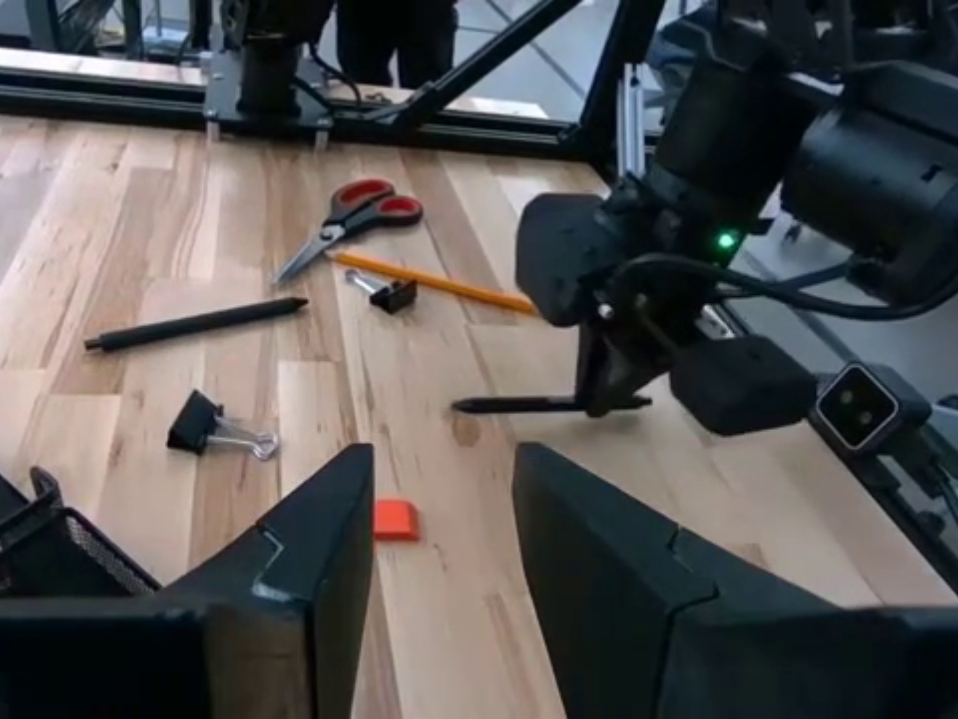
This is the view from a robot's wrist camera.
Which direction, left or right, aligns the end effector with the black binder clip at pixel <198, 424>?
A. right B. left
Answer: B
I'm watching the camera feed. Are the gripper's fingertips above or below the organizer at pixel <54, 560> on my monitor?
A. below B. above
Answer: B
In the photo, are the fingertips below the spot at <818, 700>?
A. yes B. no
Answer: B
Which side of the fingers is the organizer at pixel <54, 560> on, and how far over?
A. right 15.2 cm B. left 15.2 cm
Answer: B
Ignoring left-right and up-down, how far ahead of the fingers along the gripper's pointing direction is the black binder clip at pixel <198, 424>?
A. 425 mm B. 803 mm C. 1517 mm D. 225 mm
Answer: D
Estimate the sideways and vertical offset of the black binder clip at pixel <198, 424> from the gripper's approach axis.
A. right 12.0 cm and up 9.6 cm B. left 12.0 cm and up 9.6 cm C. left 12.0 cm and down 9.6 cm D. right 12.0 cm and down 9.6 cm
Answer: C
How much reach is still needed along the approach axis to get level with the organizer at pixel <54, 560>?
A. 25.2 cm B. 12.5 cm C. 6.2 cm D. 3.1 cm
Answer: B
